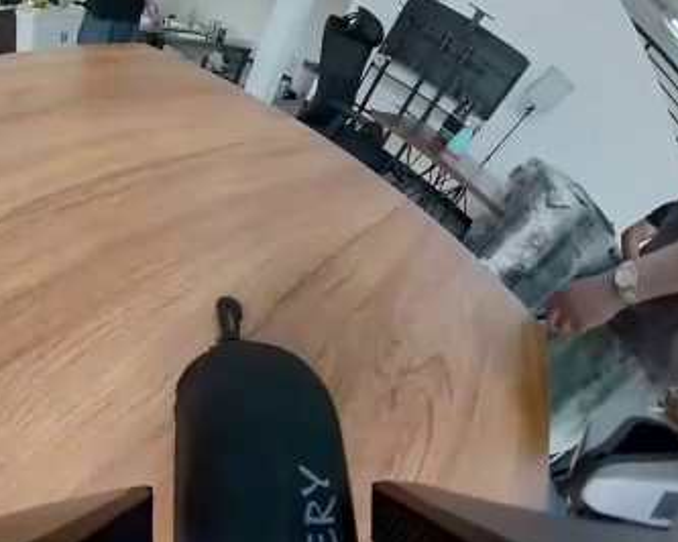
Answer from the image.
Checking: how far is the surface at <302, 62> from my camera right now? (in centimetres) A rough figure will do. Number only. 302
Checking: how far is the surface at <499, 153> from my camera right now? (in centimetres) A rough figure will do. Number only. 277
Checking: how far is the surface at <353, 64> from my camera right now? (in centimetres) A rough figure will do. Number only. 143
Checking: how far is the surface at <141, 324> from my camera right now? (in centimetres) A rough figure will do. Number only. 15
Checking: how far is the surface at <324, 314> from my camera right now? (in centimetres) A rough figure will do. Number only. 23
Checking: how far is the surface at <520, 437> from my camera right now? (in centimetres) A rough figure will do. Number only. 27
